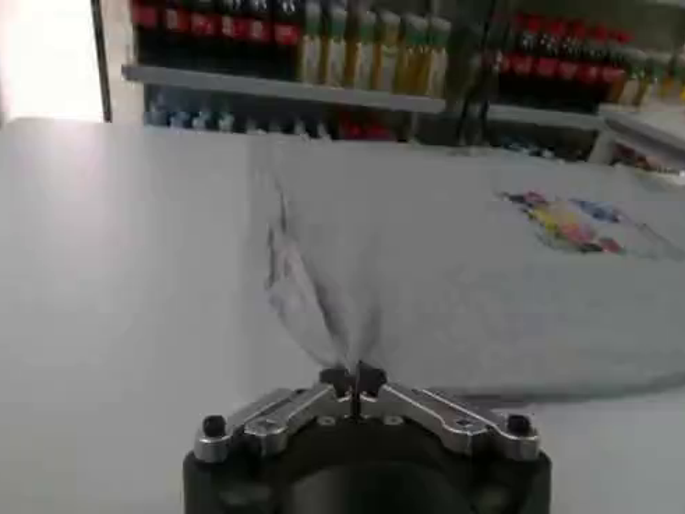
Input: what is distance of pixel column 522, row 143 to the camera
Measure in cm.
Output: Around 154.4 centimetres.
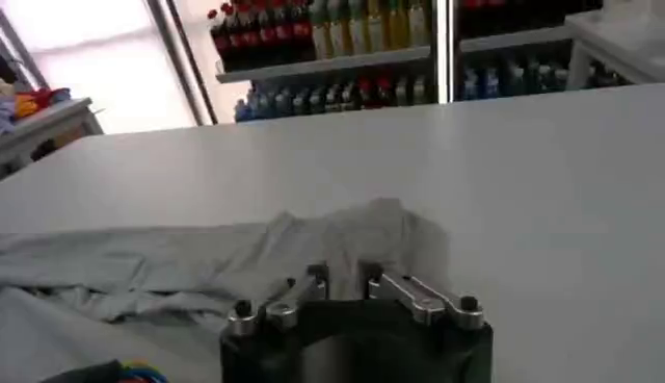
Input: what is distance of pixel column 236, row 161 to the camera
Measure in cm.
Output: Around 54.9 centimetres.
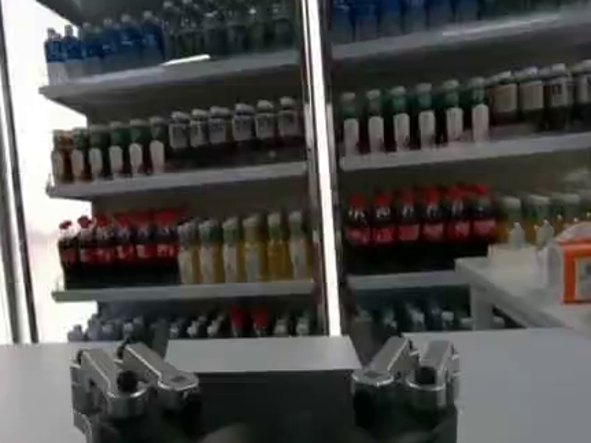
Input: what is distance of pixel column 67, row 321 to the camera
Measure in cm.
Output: Around 214.8 centimetres.
